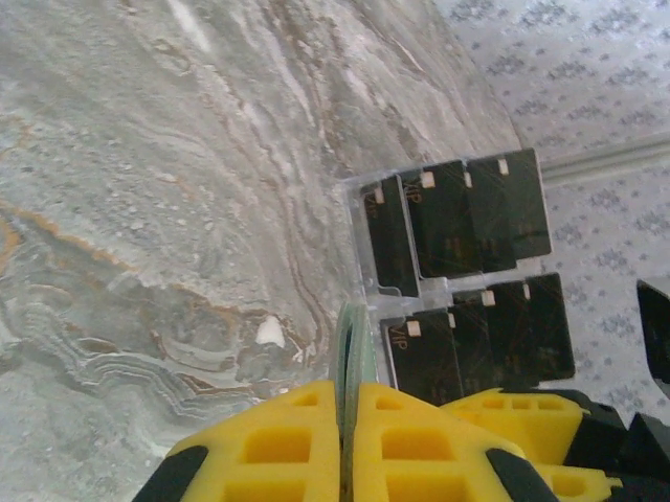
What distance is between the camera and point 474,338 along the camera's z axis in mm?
310

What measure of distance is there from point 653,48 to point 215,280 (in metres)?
0.64

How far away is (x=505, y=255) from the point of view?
31.5 centimetres

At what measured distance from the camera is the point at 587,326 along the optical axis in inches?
27.24

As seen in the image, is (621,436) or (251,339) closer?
(621,436)

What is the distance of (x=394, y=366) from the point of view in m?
0.32

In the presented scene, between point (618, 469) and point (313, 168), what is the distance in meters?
0.23

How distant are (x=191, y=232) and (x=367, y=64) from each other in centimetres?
23.7

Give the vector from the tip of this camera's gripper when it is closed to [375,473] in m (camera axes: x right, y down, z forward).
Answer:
(0.004, -0.005, -0.037)

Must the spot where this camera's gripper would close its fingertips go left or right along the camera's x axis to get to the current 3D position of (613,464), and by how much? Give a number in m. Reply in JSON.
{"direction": "right", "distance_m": 0.111}

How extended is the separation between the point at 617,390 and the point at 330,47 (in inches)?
26.19

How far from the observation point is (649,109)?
639 millimetres

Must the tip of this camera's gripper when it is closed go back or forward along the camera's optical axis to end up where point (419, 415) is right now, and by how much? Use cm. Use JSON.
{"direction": "back", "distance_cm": 2.1}

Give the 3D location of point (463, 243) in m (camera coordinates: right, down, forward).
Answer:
(0.093, -0.006, 0.310)

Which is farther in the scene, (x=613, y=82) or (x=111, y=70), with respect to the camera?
(x=613, y=82)

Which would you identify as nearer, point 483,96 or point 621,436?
point 621,436

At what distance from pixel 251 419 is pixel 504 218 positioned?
288mm

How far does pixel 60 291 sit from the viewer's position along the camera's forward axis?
0.16 m

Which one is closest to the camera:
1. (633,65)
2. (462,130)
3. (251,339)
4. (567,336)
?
(251,339)

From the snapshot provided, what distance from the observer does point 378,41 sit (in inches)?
14.89

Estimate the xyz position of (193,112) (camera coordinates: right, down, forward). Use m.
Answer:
(-0.079, -0.075, 0.220)

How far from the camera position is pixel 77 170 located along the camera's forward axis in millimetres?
174

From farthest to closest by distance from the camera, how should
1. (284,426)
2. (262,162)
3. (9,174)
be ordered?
(262,162) → (9,174) → (284,426)

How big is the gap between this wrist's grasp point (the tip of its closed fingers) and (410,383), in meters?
0.24

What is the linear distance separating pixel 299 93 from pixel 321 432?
0.26 metres

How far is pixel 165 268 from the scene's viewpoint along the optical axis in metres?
0.20

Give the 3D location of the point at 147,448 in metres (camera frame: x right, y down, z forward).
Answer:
(-0.087, 0.088, 0.182)
